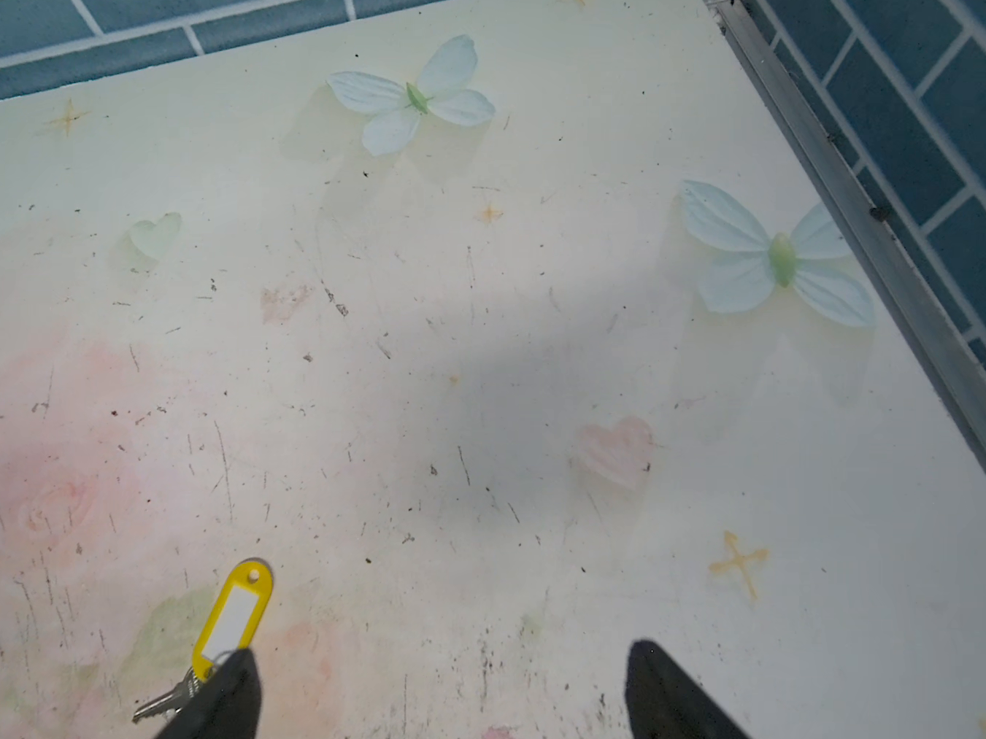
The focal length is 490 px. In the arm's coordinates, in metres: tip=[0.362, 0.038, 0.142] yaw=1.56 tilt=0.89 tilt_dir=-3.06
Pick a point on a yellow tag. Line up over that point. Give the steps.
Yellow tag: pixel (243, 600)
Going straight down, the gripper lands at: (469, 645)
Offset right in the picture: about -0.102 m
Offset up in the picture: about 0.018 m
Picture right, in the arm's axes = (cos(yaw), sin(yaw)) = (cos(1.56), sin(1.56)) = (0.011, 1.000)
Picture up, in the arm's axes = (-sin(yaw), cos(yaw)) = (-1.000, 0.011)
Move = offset right * picture right + offset up * picture up = -0.102 * (0.011, 1.000) + 0.018 * (-1.000, 0.011) = (-0.019, -0.102) m
Target = tip + move = (0.362, 0.038) + (-0.019, -0.102) = (0.343, -0.064) m
Distance to move = sqrt((-0.019)^2 + (-0.102)^2) = 0.104 m
Lined up to begin with (within 0.02 m)? 0.104 >= 0.02, so no
